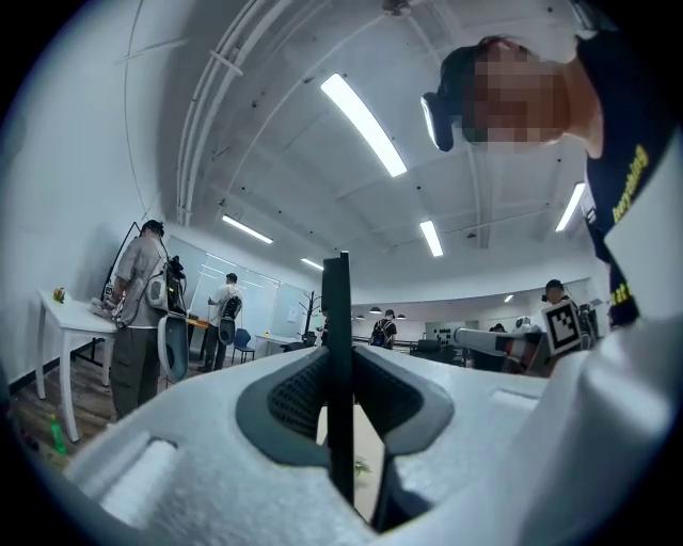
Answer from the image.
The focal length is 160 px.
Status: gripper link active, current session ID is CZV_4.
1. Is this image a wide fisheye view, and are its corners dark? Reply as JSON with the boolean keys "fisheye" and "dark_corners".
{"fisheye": true, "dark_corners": true}
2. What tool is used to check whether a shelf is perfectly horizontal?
A spirit level.
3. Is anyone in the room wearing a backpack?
Yes, more than one person is.
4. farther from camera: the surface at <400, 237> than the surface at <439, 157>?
yes
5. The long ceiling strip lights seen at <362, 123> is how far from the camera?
1.1 m
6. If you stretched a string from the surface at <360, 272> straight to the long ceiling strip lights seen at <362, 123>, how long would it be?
4.7 m
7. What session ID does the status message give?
The session ID is CZV_4.
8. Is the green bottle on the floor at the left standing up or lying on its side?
Standing up.
